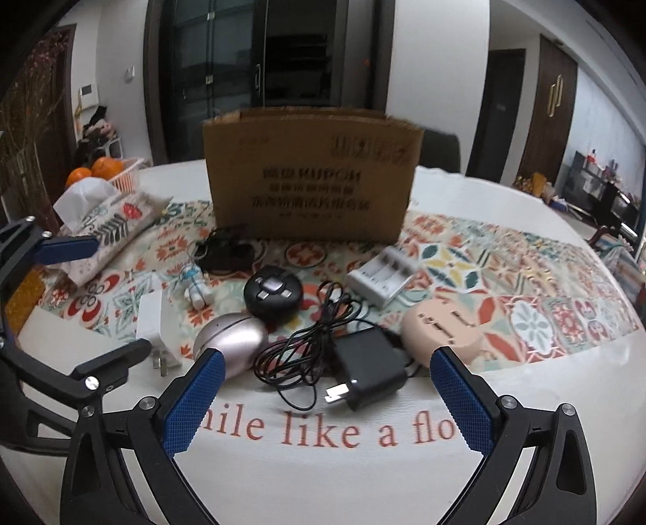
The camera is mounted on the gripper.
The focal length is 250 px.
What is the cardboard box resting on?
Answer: The table with the patterned cloth
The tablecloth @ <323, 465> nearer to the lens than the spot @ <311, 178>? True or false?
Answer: True.
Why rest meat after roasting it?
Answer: Resting lets the juices settle back through the meat, so less is lost when it's cut.
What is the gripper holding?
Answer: The gripper isn't holding anything.
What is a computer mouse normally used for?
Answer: It is used to move the pointer and click on things on a computer.
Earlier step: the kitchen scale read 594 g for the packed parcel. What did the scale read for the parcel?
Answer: The scale read 594 g.
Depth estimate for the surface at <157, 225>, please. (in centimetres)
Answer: ~33.1 centimeters.
